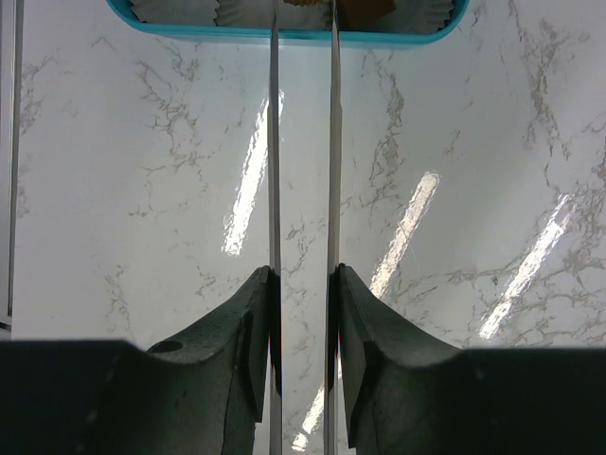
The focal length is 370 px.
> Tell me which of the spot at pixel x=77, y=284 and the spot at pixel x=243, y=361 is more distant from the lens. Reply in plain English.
The spot at pixel x=77, y=284 is deeper.
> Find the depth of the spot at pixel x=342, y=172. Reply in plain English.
Roughly 272 mm from the viewpoint.
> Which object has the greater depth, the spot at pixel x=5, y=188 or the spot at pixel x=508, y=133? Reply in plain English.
The spot at pixel x=5, y=188 sits farther back.
